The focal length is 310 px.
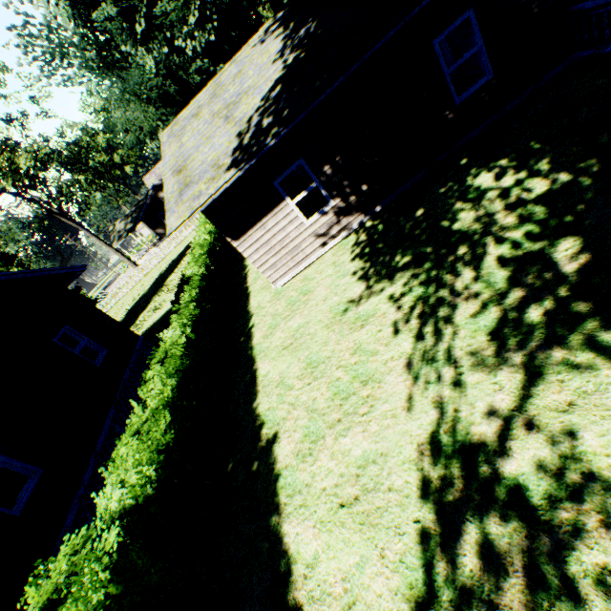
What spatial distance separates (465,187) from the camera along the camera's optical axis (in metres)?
7.31

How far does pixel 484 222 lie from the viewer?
20.1 ft

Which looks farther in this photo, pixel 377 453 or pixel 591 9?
pixel 591 9

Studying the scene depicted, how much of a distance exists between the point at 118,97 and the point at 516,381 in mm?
53772

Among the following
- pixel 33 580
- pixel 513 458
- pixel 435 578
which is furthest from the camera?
pixel 33 580

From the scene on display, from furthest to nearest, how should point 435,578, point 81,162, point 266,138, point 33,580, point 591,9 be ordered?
point 81,162, point 591,9, point 266,138, point 33,580, point 435,578

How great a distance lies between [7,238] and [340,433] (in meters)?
48.3

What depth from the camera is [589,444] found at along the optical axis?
10.1 ft

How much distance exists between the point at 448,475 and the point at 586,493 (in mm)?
1262

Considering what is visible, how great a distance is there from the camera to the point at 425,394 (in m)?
4.54

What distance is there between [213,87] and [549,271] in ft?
38.6

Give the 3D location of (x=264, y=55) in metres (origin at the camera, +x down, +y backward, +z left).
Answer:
(-7.57, -9.27, 1.23)

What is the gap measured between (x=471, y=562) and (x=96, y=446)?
9.15 meters

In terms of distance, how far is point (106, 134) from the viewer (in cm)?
5391

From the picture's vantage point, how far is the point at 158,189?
41312 millimetres

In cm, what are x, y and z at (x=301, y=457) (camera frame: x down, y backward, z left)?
(260, -522, 7)

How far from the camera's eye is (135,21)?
49.7 feet

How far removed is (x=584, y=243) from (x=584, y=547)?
154 inches

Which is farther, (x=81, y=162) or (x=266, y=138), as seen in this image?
(x=81, y=162)

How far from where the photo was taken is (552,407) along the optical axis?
3.48 meters

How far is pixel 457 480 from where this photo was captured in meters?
3.59

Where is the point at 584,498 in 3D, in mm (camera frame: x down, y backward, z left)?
(1817, -2871, -2624)
